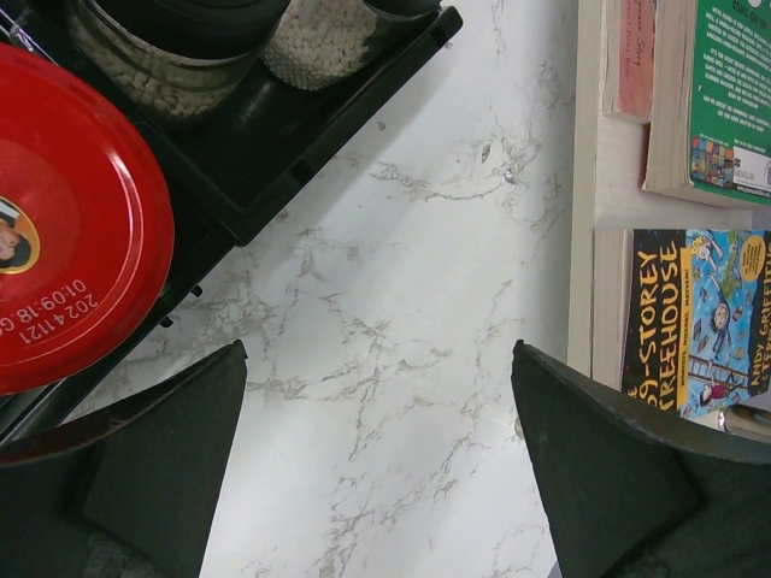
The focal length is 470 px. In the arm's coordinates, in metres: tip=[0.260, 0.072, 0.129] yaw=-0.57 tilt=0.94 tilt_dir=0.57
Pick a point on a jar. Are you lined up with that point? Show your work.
Jar: pixel (325, 41)
Where the gripper would land if lowered straight down: (269, 321)
Gap right in the image ≈ 0.011 m
Gap up in the image ≈ 0.126 m
Image right, in the arm's axes = (cos(yaw), sin(yaw)) = (cos(-0.57), sin(-0.57)) = (0.842, -0.540)
Image up, in the arm's axes = (-sin(yaw), cos(yaw)) = (0.540, 0.842)
Move = gap right × image right + gap up × image up = 0.011 × (0.842, -0.540) + 0.126 × (0.540, 0.842) = (0.077, 0.100) m
Target = tip + move = (0.260, 0.072) + (0.077, 0.100) = (0.337, 0.172) m
Length of the move = √(0.077² + 0.100²) = 0.126 m
Lined up (within 0.02 m)? 0.126 ≥ 0.02, so no
